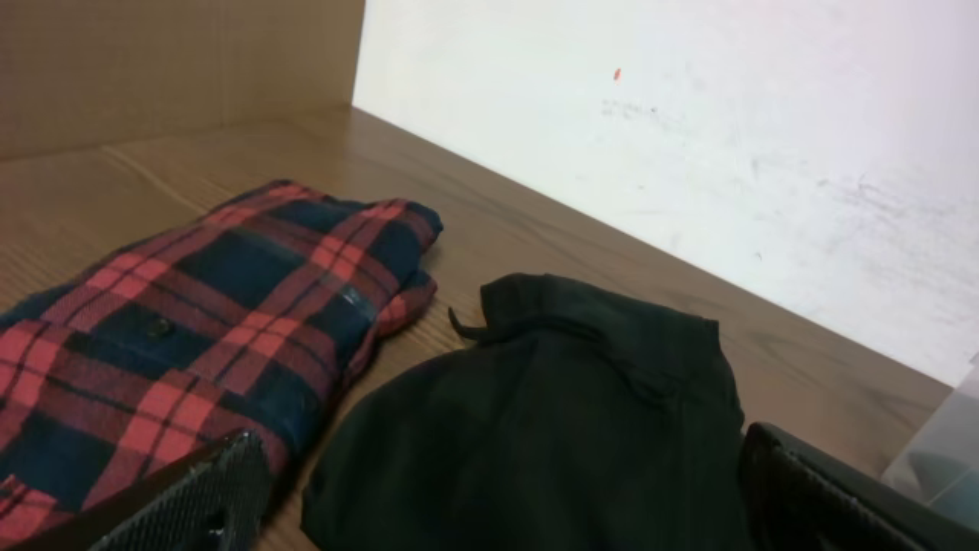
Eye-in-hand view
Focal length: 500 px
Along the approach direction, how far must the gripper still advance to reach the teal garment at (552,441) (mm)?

The teal garment at (552,441): 118 mm.

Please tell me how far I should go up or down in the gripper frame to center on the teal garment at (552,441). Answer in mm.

For the arm to point straight at the teal garment at (552,441), its up/down shift in the gripper's frame is 113 mm down.

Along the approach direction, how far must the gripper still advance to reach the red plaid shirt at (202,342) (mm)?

The red plaid shirt at (202,342): 127 mm.

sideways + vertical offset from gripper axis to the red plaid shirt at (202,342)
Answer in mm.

You'd move 138 mm to the left and 60 mm down.

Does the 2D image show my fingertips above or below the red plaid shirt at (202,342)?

The fingertips appear below the red plaid shirt at (202,342) in the 2D image.

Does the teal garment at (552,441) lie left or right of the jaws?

Right, that's it.

